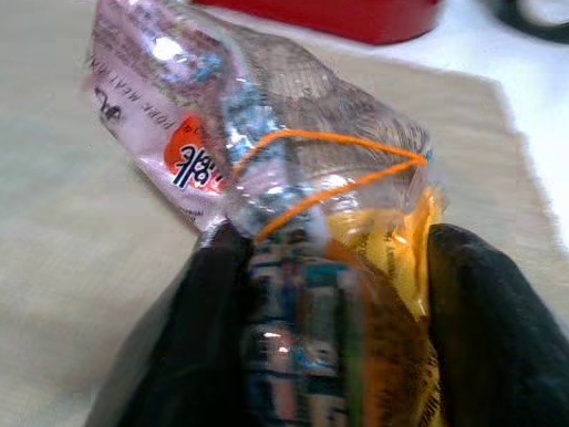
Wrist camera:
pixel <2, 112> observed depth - 17.1 cm
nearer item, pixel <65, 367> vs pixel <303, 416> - pixel <303, 416>
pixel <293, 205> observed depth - 8.7 cm
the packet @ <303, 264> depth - 7.7 cm
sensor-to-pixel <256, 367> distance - 7.0 cm
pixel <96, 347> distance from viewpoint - 10.6 cm
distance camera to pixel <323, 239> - 8.3 cm
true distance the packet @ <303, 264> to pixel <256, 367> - 1.8 cm
